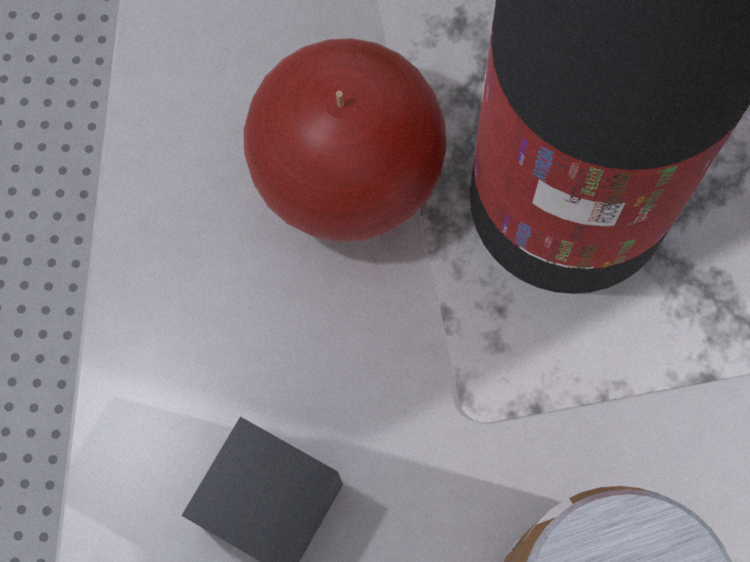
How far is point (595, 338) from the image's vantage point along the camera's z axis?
22.05 inches

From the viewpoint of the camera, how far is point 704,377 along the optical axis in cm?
55.4

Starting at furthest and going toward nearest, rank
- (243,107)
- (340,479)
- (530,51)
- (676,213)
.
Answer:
(243,107) > (340,479) > (676,213) > (530,51)

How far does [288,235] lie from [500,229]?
101 mm

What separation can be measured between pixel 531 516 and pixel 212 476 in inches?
5.28

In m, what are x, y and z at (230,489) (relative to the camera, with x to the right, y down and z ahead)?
(-0.056, 0.080, 0.505)

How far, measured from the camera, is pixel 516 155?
1.475 ft

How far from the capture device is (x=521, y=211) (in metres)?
0.491

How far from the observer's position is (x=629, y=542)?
429mm

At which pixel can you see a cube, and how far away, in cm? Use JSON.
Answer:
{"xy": [263, 495], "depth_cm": 50.4}

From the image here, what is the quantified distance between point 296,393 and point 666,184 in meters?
0.196

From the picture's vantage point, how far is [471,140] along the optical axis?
0.585 m

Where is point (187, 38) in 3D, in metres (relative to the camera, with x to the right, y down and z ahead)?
(-0.086, -0.111, 0.604)

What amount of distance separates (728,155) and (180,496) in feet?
0.918

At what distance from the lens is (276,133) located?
513mm

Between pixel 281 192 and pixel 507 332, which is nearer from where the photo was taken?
pixel 281 192

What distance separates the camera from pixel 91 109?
1.284 meters

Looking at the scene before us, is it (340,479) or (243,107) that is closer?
(340,479)
